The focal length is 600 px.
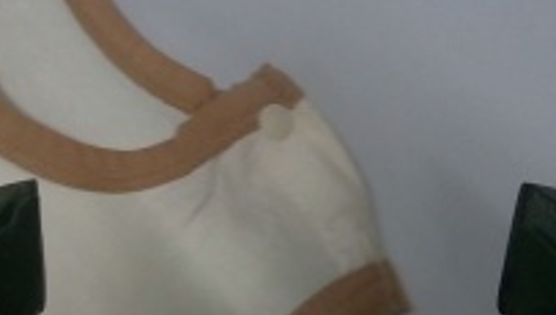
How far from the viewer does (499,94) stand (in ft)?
0.54

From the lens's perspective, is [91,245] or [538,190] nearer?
[538,190]

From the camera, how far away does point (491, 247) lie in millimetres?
140

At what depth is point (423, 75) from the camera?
0.543 feet

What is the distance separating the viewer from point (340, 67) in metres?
0.17

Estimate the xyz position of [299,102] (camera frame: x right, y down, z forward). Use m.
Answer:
(0.005, -0.014, 0.155)

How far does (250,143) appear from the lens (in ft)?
0.50

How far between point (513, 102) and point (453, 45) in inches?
0.91

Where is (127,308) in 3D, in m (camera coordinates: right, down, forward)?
(-0.034, 0.034, 0.129)

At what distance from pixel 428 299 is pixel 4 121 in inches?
4.53

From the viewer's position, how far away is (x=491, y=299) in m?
0.13

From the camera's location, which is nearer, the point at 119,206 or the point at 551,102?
the point at 119,206

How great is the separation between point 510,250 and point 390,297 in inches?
1.38

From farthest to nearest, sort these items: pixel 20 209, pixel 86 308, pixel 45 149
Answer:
pixel 45 149 → pixel 86 308 → pixel 20 209

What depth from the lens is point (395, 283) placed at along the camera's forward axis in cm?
13.5

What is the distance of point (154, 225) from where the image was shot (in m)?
0.14

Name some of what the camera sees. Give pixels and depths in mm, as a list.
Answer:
- small snap button (278, 121): 152 mm
